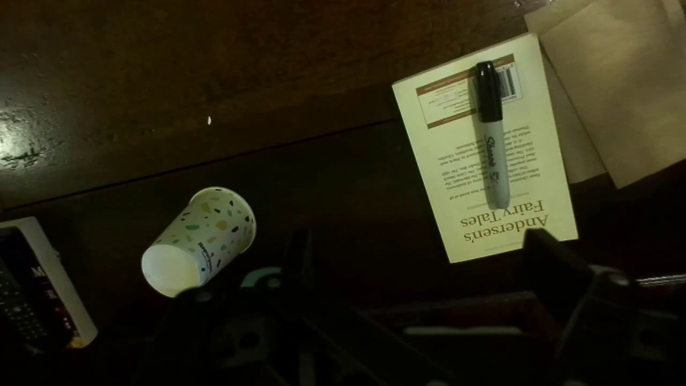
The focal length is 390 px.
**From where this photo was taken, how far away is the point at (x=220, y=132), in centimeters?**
44

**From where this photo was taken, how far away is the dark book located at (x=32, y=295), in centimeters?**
51

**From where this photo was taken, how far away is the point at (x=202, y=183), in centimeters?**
47

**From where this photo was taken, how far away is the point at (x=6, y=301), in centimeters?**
51

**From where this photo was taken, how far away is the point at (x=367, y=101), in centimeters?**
40

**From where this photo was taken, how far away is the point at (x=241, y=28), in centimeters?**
39

